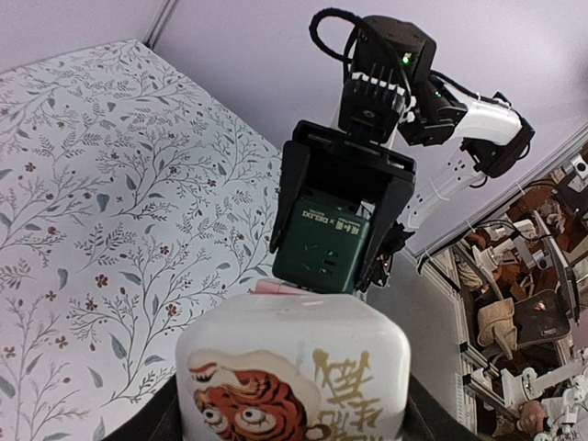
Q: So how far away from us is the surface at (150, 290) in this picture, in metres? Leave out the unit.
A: 0.364
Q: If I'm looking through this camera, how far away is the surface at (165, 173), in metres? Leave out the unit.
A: 0.497
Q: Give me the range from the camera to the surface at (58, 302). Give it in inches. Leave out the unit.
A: 10.9
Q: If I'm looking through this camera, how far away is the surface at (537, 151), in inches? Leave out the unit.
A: 25.3
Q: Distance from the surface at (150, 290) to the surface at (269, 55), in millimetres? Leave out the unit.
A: 619
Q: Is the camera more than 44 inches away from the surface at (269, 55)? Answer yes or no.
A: No.
